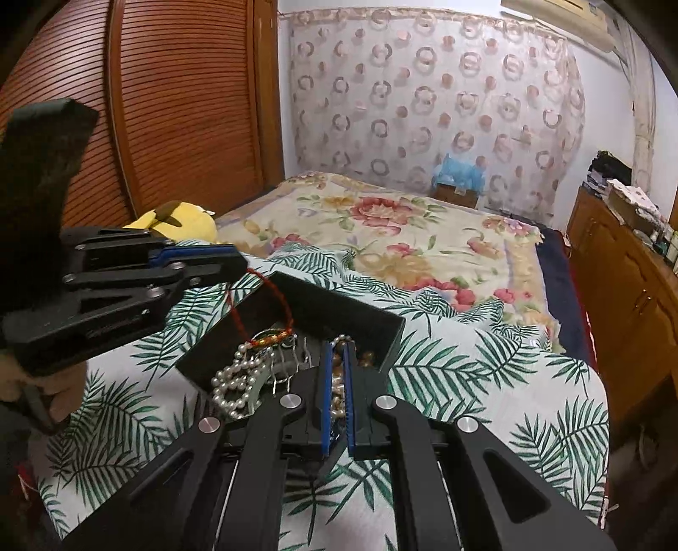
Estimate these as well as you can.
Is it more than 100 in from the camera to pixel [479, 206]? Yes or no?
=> No
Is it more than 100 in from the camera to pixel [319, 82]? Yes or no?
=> No
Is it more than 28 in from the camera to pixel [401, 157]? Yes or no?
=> Yes
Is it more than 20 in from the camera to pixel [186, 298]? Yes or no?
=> No
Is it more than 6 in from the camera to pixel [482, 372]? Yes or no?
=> Yes
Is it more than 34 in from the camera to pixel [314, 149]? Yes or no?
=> Yes
